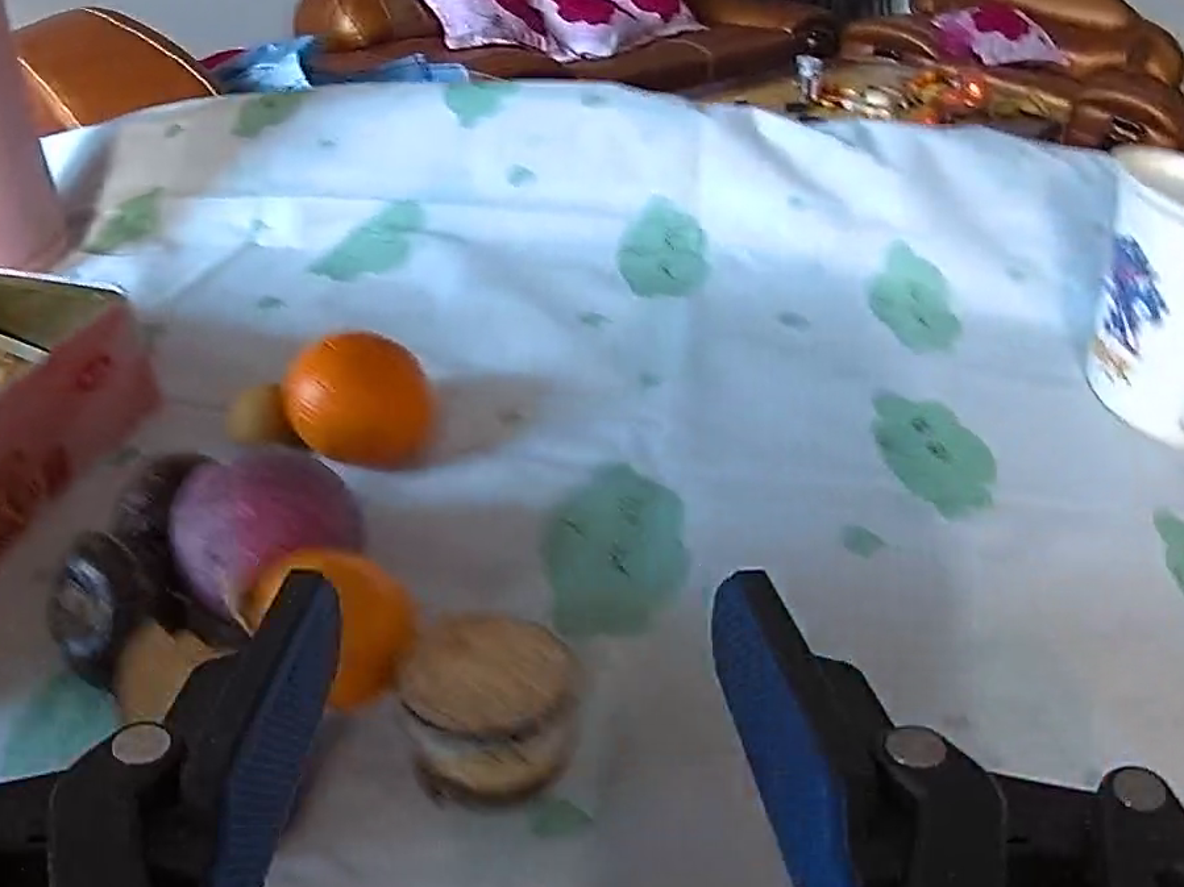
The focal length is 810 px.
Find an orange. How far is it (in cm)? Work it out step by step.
Position in the image: (354, 394)
Edge pixels: (282, 383), (433, 412)
Apparent size = √((433 - 282)² + (412 - 383)²) = 154 px
Physical size ≈ 5.0 cm
Depth = focal length × physical size / apparent size = 810 × 5.0 / 154 = 26.3 cm
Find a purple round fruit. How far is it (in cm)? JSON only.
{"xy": [274, 502], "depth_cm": 18.6}
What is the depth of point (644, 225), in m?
0.390
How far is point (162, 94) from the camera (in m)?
1.213
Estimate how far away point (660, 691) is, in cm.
18.5
